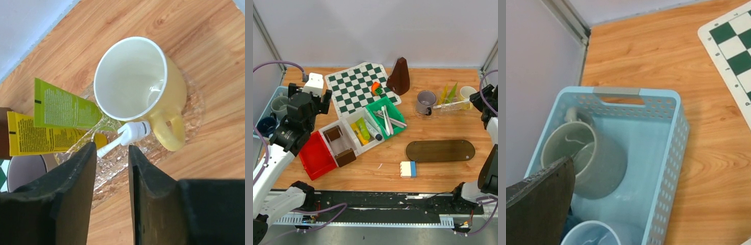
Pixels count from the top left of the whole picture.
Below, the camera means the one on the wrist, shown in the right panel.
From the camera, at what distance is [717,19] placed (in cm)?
54.8

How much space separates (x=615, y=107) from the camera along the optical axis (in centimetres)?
50.1

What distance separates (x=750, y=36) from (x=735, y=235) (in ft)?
1.045

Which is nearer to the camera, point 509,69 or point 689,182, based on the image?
point 689,182

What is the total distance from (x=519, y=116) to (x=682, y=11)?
35.2 cm

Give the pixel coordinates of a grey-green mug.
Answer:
[587, 159]

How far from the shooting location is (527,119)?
0.556 meters

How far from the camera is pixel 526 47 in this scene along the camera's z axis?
57.5cm

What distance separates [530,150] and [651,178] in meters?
0.223

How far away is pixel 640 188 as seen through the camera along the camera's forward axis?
466 millimetres

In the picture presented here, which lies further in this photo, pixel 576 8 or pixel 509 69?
pixel 576 8

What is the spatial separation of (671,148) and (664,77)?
0.186m

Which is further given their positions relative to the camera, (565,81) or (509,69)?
(565,81)

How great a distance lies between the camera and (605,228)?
0.406 metres

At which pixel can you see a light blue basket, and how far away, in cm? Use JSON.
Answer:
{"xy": [673, 140], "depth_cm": 39.9}

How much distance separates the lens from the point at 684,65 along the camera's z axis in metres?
0.536

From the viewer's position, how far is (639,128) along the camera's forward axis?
513 millimetres

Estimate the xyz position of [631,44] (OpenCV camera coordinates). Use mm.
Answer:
(8, -150, 612)

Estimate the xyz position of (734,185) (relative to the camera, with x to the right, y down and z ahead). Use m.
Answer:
(0.145, 0.086, 0.409)
